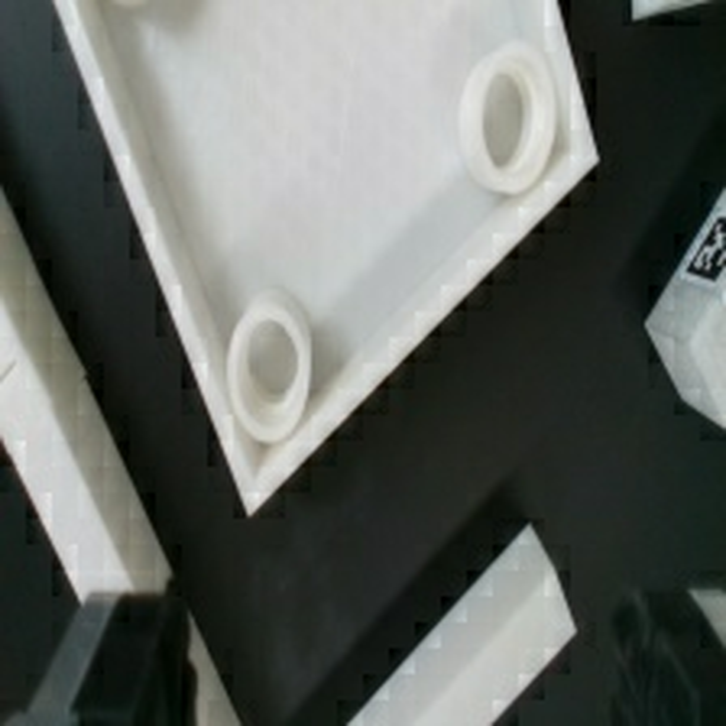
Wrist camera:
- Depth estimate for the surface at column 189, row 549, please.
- 24.3 cm.
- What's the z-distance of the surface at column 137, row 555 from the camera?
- 22.0 cm.
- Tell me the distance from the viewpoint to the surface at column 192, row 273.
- 22.2 cm.
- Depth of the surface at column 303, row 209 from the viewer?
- 22.7 cm.
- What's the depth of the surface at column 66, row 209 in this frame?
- 22.2 cm.
